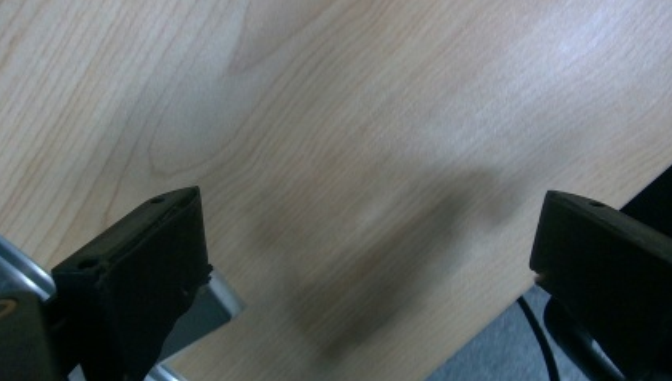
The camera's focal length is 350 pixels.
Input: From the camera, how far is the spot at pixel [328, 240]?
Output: Depth: 11.6 cm.
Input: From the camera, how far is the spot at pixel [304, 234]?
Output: Depth: 11.6 cm.
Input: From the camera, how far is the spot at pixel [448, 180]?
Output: Depth: 11.1 cm.
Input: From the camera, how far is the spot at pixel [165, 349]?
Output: Depth: 12.1 cm.
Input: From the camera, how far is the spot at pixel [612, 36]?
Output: Depth: 10.2 cm.
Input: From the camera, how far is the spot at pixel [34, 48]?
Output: Depth: 10.7 cm.
